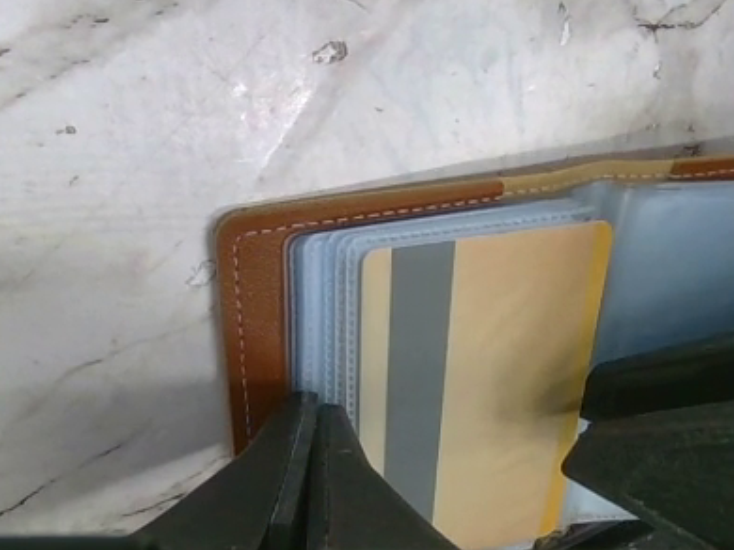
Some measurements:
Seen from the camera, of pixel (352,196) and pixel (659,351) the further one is pixel (659,351).
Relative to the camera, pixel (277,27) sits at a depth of 4.8 inches.
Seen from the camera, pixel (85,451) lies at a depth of 5.3 inches.
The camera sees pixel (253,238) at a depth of 5.2 inches.
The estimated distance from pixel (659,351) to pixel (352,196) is 3.0 inches.
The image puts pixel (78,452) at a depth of 5.3 inches.
